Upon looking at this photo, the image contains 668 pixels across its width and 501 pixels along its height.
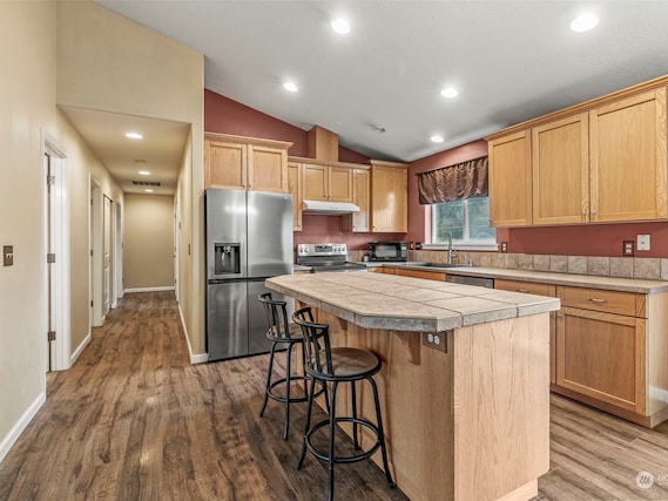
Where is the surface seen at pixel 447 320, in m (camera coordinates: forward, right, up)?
(1.30, 0.42, -0.26)

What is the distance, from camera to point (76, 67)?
10.5 feet

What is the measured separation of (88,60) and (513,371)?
4.02 meters

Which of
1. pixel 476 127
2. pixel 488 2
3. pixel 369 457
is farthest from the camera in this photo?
pixel 476 127

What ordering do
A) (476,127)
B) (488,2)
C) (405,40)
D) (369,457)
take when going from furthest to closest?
(476,127) → (405,40) → (488,2) → (369,457)

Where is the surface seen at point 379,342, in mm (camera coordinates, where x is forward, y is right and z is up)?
(1905, 245, -487)

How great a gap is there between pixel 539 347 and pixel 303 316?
1.48 m

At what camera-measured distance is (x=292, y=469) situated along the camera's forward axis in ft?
6.23

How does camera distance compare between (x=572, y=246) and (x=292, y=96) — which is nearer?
(x=572, y=246)

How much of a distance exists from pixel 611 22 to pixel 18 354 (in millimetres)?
4256

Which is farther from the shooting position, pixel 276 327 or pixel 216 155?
pixel 216 155

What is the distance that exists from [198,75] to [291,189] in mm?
1605

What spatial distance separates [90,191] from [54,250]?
1684 mm

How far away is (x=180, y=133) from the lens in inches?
154

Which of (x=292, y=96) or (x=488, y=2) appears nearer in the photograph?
(x=488, y=2)

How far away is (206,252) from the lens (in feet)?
12.1

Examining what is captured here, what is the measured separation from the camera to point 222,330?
12.2ft

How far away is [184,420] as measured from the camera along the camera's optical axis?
2476 millimetres

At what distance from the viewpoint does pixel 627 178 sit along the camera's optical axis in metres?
2.49

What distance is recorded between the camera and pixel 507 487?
154 centimetres

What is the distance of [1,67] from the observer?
2125 millimetres

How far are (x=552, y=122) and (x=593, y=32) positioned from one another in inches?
30.4

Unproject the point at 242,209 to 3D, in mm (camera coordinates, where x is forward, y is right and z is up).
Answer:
(3793, -950, 428)
